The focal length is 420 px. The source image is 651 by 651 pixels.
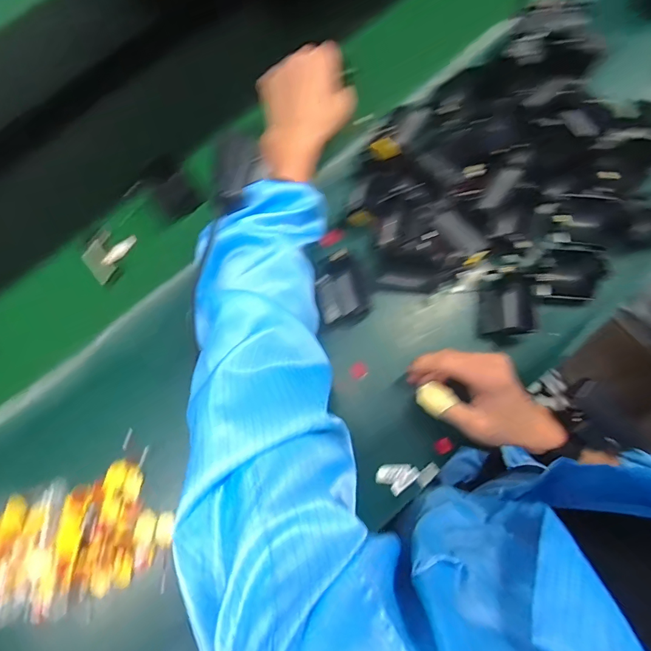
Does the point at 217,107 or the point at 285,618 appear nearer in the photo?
the point at 285,618

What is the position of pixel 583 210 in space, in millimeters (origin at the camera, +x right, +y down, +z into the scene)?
(289, -129, 471)

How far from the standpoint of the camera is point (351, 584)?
204 mm

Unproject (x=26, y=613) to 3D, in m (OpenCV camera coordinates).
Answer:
(-0.295, 0.283, 0.414)

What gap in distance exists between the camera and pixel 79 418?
0.46 metres

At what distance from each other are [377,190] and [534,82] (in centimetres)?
24.5

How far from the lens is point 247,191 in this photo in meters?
0.35

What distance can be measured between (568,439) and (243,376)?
12.40 inches

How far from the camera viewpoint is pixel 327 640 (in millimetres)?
177

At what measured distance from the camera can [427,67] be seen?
71.2 cm

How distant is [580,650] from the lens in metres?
0.17

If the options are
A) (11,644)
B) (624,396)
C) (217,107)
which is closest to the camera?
(11,644)

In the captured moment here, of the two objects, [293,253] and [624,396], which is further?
[624,396]

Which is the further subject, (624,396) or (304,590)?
(624,396)

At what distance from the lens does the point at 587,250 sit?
0.46 meters

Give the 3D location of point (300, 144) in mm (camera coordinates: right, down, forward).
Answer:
(-24, -179, 416)

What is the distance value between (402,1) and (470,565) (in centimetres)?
79.9

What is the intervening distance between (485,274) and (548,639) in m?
0.36

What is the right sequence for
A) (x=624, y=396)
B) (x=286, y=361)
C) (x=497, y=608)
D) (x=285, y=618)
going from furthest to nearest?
(x=624, y=396)
(x=286, y=361)
(x=497, y=608)
(x=285, y=618)

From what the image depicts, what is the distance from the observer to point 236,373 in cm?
29.0

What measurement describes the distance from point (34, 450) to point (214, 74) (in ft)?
1.93

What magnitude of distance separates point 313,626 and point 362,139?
472mm

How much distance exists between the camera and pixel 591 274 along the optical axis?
461mm
